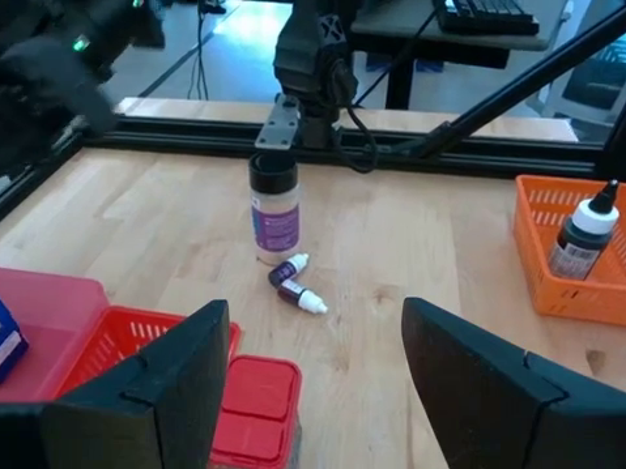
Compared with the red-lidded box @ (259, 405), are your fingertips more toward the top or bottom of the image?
top
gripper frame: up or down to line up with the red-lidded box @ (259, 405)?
down
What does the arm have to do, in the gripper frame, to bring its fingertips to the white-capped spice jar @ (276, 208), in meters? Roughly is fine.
left: 0.01 meters, down: 0.05 meters, forward: 0.28 meters
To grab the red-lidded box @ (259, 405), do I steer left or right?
left
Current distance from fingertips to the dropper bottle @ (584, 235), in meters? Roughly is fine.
~0.33 meters
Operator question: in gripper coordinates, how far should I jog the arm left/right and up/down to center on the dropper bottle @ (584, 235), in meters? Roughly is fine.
right: 0.24 meters, down: 0.06 meters
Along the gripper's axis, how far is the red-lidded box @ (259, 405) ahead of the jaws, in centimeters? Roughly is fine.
~10 centimeters
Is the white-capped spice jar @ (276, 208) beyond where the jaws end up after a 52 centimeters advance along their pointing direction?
no
